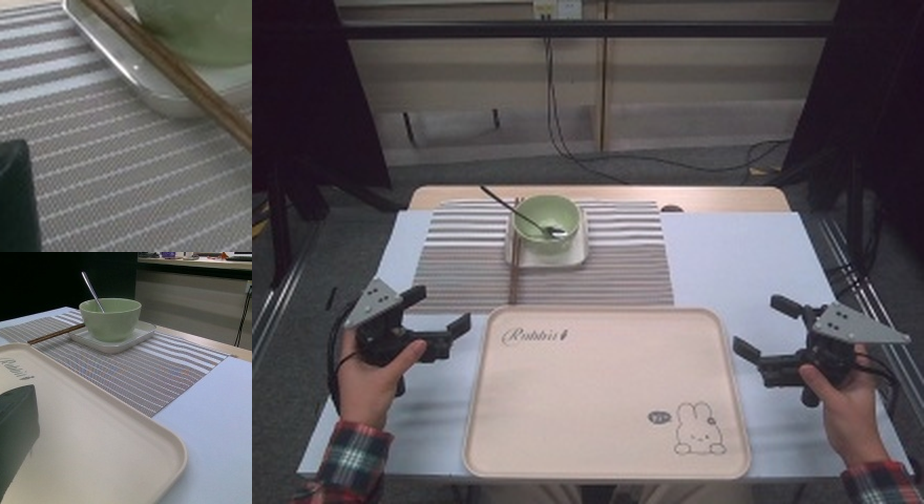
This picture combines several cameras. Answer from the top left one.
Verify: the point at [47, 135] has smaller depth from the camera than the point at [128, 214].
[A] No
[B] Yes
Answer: [A] No
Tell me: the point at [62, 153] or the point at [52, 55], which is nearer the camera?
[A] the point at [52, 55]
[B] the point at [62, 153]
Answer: [B] the point at [62, 153]
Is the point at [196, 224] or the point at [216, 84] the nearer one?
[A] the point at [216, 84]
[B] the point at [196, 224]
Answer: [B] the point at [196, 224]
